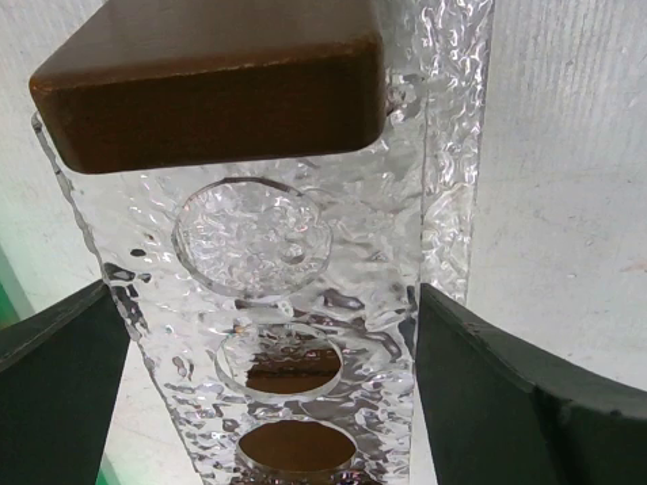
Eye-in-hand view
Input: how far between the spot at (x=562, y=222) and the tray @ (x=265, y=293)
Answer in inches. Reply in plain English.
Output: distance from the spot at (x=562, y=222) to the tray @ (x=265, y=293) is roughly 4.9 in
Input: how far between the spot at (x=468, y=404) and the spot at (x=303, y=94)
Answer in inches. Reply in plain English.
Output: distance from the spot at (x=468, y=404) to the spot at (x=303, y=94) is roughly 2.6 in
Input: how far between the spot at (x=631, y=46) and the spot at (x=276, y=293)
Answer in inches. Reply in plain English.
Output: distance from the spot at (x=631, y=46) to the spot at (x=276, y=293) is roughly 4.9 in
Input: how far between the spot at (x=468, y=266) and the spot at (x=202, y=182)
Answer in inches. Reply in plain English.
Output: distance from the spot at (x=468, y=266) to the spot at (x=202, y=182) is roughly 5.4 in
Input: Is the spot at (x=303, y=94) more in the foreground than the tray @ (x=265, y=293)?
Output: yes
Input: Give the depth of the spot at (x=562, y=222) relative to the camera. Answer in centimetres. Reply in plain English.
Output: Relative to the camera, the spot at (x=562, y=222) sits at a depth of 19.7 cm.
